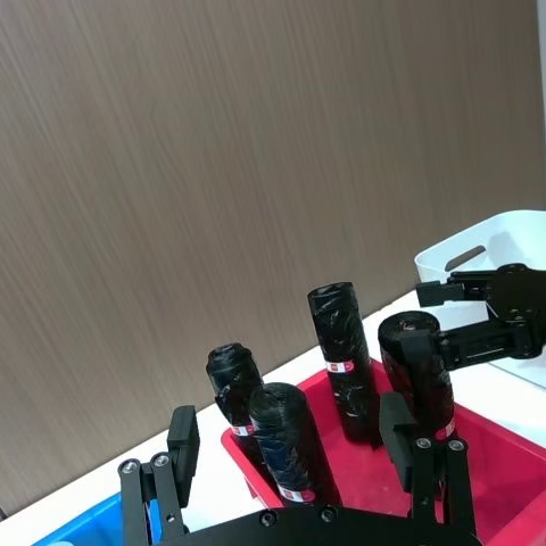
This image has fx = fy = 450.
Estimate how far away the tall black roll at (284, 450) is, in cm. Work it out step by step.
Physical size ≈ 4.1 cm
Edge pixels: (264, 458), (320, 438)
Apparent size = √((320 - 264)² + (458 - 438)²) = 59 px
Depth = focal length · physical size / apparent size = 450 · 4.1 / 59 = 31.3 cm
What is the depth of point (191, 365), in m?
0.59
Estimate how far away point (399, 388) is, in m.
0.34
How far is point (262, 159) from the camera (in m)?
0.58
